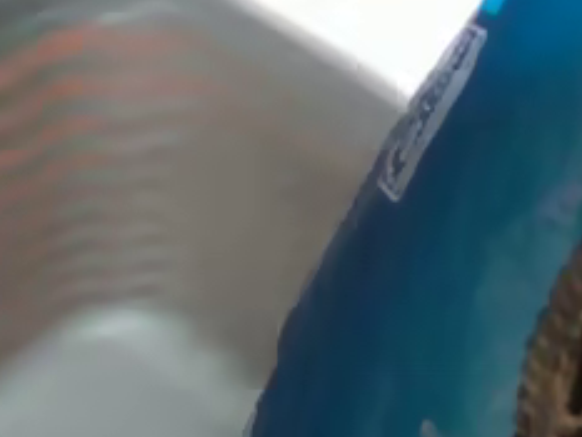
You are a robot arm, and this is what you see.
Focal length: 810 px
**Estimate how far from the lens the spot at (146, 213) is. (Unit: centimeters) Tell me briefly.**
Seen from the camera, the spot at (146, 213) lies at a depth of 45.6 centimeters.

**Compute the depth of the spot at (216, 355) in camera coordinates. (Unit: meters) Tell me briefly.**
The spot at (216, 355) is at a depth of 0.504 meters.

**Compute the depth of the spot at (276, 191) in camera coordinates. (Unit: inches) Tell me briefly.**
The spot at (276, 191) has a depth from the camera of 15.3 inches.

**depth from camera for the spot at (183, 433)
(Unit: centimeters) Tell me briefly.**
The spot at (183, 433) appears at a camera distance of 48.1 centimeters.

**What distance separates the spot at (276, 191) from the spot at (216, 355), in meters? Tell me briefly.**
As the crow flies, the spot at (276, 191) to the spot at (216, 355) is 0.156 meters.

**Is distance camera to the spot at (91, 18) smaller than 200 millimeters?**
no

